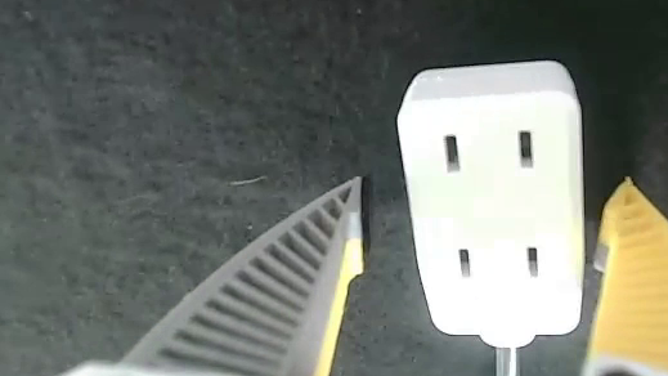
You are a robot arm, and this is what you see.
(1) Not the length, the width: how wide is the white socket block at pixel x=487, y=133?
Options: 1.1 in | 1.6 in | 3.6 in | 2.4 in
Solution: 1.1 in
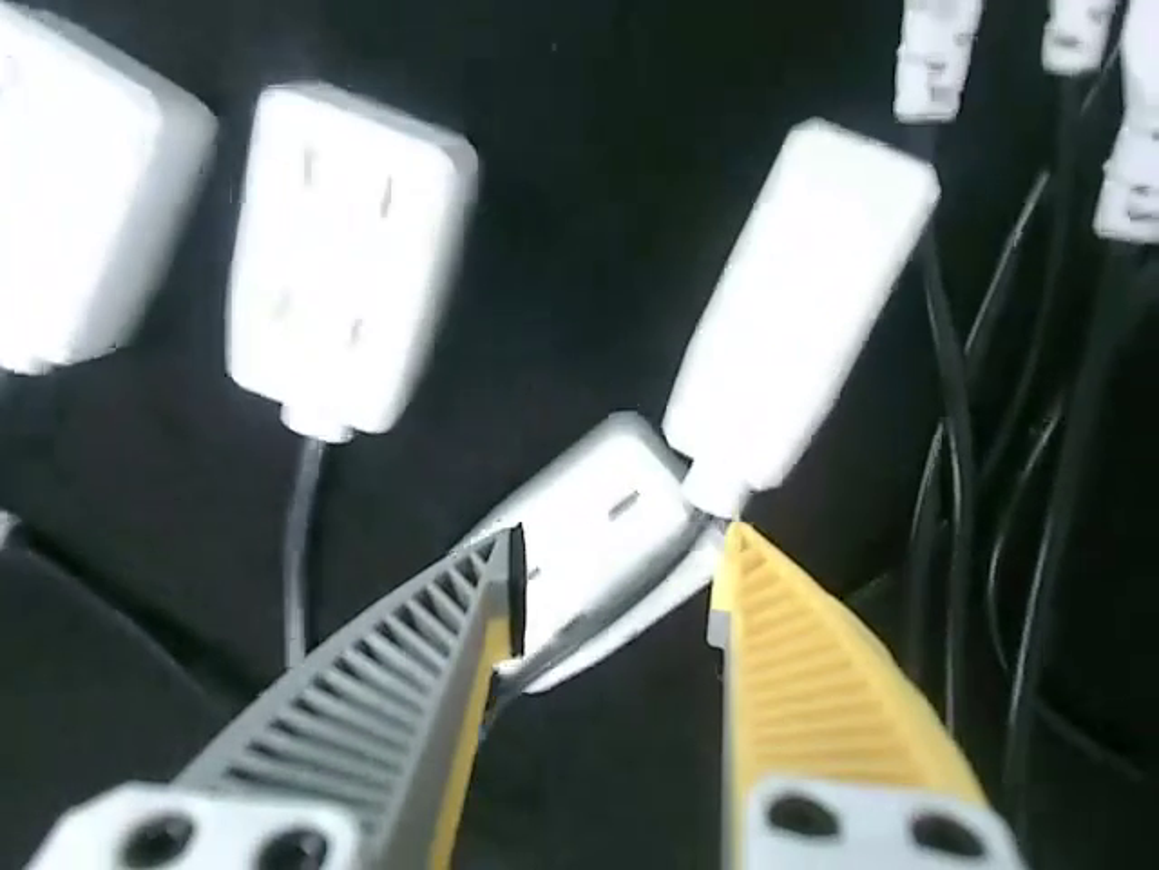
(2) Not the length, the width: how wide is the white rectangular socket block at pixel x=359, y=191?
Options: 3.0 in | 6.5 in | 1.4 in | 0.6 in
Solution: 1.4 in
